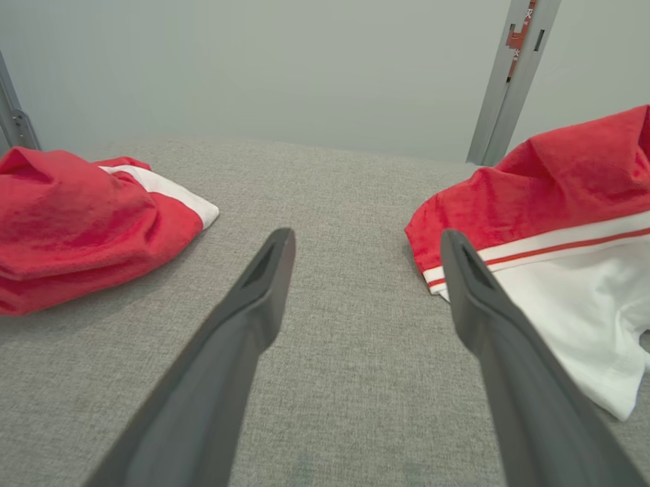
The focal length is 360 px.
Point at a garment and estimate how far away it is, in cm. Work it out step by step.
Position in the image: (45, 227)
Opposite edges: (25, 149), (74, 297)
Apparent span = √((74 − 25)² + (297 − 149)²) = 156 px
Actual span ≈ 8.4 cm
Depth = focal length × actual span / apparent span = 360 × 8.4 / 156 = 19.4 cm
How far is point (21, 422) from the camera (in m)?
0.161
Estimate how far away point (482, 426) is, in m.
0.179
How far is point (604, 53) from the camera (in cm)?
62.3
